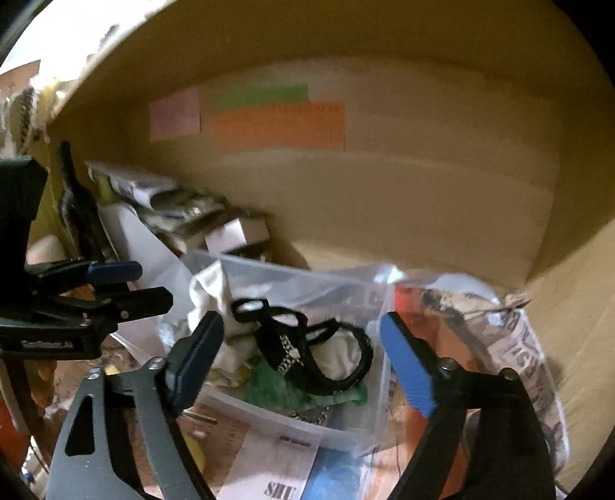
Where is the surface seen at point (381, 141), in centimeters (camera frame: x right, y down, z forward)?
(9.8, -13.8, 25.5)

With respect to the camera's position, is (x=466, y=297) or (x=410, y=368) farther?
(x=466, y=297)

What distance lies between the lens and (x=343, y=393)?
0.172 metres

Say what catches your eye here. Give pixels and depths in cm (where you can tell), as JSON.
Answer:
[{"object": "box", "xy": [361, 431]}, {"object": "black fabric", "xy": [308, 346], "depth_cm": 17.1}, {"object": "white cloth", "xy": [215, 296], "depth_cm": 19.7}]

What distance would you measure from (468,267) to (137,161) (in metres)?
0.667

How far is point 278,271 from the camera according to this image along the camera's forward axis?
264 mm

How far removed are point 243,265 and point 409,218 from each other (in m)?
0.221

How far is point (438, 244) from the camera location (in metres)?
0.288

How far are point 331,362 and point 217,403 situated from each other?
10.6 centimetres

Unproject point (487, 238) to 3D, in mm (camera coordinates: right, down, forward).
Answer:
(255, -23, 252)

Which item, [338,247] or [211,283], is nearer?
[211,283]

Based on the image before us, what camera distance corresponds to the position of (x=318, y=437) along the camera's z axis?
0.435 feet

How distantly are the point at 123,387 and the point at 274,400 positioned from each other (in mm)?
144

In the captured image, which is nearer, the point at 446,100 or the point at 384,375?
the point at 384,375

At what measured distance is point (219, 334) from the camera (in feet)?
0.339

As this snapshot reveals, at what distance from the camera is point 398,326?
99 mm

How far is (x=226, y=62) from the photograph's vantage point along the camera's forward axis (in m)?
0.252

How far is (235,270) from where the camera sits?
297mm
